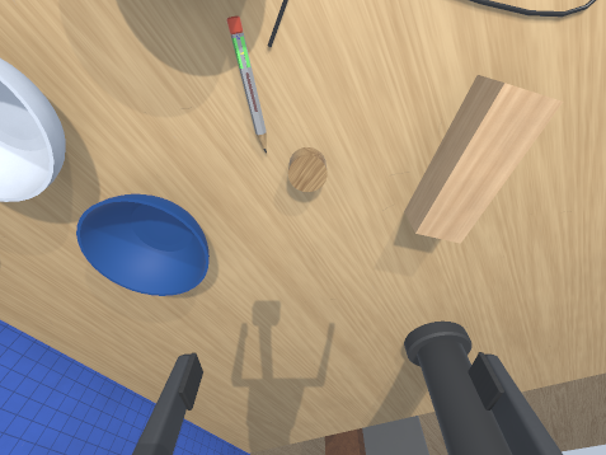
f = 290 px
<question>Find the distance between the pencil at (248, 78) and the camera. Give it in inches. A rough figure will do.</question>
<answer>9 in.</answer>
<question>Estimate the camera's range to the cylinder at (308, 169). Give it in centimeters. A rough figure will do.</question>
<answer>25 cm.</answer>
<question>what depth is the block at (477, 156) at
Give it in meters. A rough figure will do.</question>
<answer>0.23 m.</answer>
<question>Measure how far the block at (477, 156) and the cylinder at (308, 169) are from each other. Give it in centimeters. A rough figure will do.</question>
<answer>13 cm.</answer>
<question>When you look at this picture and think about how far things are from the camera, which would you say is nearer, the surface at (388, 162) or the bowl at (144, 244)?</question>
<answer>The surface at (388, 162).</answer>
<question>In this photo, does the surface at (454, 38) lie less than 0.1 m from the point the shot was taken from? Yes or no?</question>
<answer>No.</answer>
